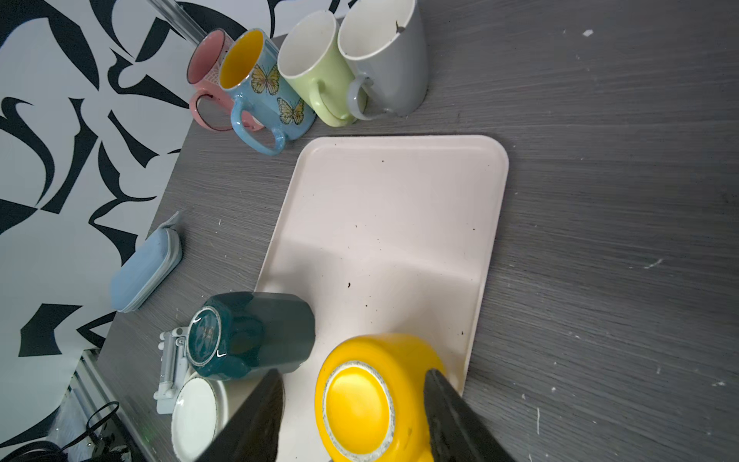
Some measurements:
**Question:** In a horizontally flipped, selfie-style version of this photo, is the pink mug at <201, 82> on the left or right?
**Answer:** right

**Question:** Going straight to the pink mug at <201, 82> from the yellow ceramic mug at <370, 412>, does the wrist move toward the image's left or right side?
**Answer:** left

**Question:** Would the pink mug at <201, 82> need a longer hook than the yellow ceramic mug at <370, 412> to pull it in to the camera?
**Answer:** yes

